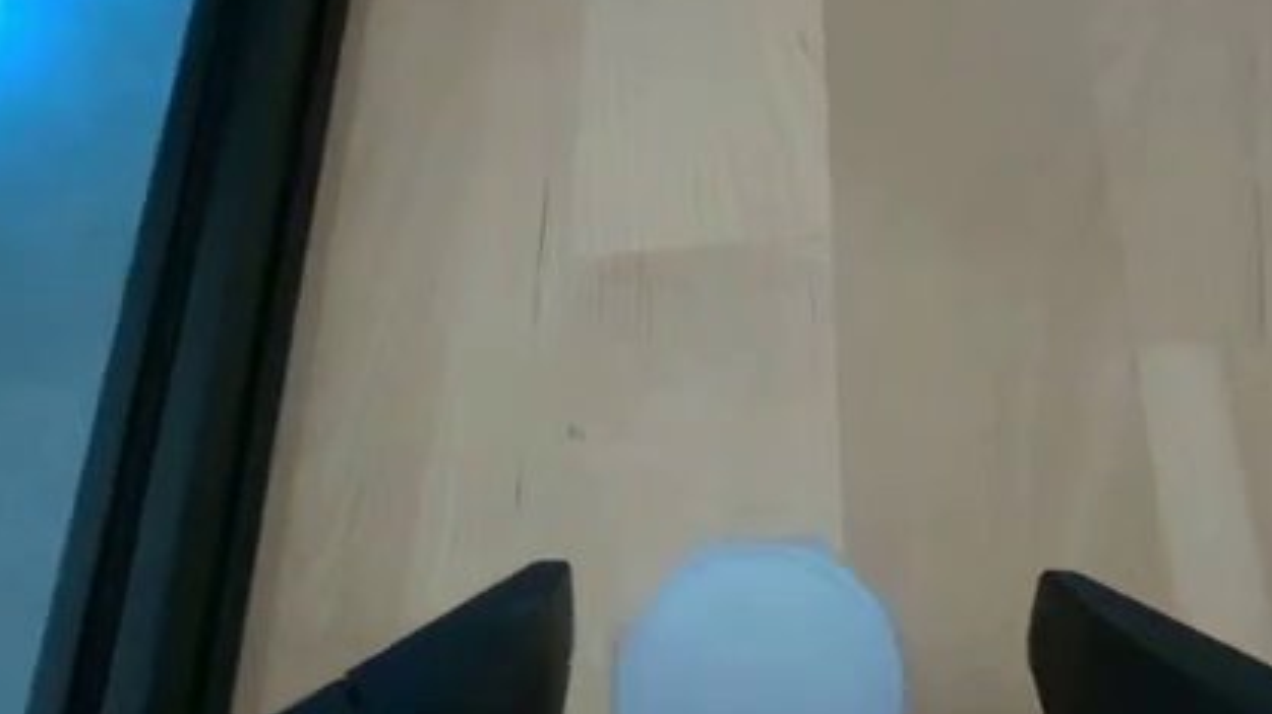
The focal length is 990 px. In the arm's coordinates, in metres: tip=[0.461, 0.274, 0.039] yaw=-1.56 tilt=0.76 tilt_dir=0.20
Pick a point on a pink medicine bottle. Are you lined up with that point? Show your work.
Pink medicine bottle: at (758, 691)
Going straight down, the gripper lands at: (807, 615)
Error right in the picture ≈ -0.002 m
Error up in the picture ≈ -0.011 m
Picture right, in the arm's axes = (cos(yaw), sin(yaw)) = (cos(-1.56), sin(-1.56)) = (0.011, -1.000)
Picture up, in the arm's axes = (-sin(yaw), cos(yaw)) = (1.000, 0.011)
Move = error right × picture right + error up × picture up = -0.002 × (0.011, -1.000) + (-0.011) × (1.000, 0.011) = (-0.011, 0.002) m
New position = tip + move = (0.461, 0.274) + (-0.011, 0.002) = (0.450, 0.276) m
Distance to move = √((-0.011)² + 0.002²) = 0.011 m
Lined up (within 0.02 m)? 0.011 < 0.02, so yes
